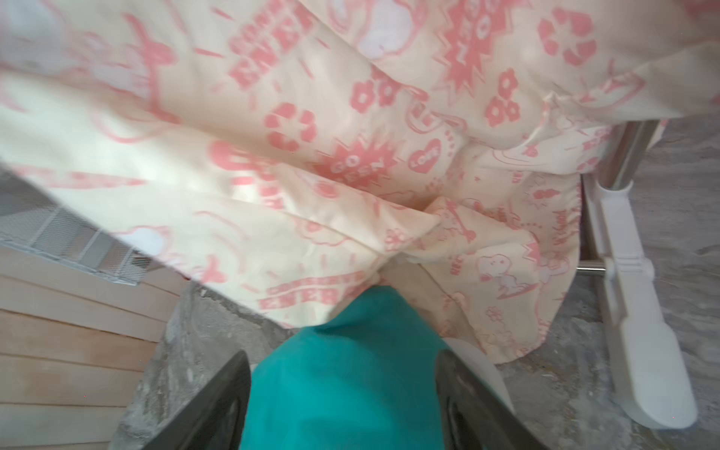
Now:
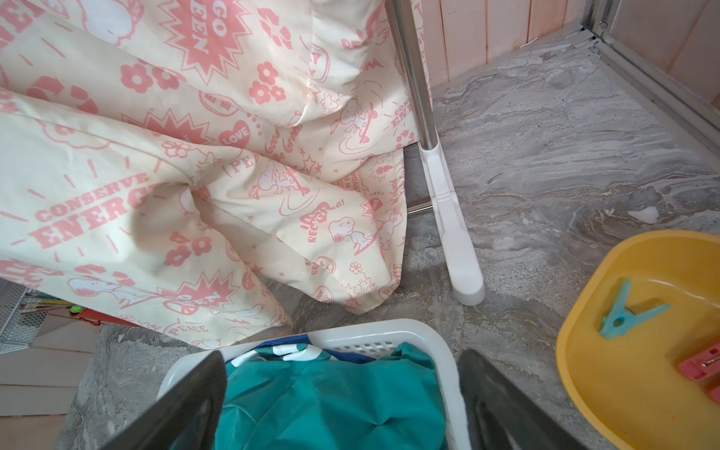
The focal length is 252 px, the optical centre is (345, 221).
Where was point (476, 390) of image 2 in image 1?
on the gripper
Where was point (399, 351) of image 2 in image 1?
out of view
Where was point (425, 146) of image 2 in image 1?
[608, 184]
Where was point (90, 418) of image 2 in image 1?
[174, 358]
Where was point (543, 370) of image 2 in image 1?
out of view
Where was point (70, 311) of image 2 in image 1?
hidden
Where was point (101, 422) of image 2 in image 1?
[182, 365]
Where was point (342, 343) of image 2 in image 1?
hidden
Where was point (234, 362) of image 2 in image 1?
hidden
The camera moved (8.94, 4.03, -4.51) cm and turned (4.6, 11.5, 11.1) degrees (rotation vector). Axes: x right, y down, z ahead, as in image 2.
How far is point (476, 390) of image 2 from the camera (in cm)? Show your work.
Same point in image 1: it moves with the camera, so can't triangulate
Depth by eye ≈ 8.4 cm
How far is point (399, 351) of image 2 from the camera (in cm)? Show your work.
Same point in image 1: out of view, so can't triangulate
Depth by eye ≈ 22.6 cm
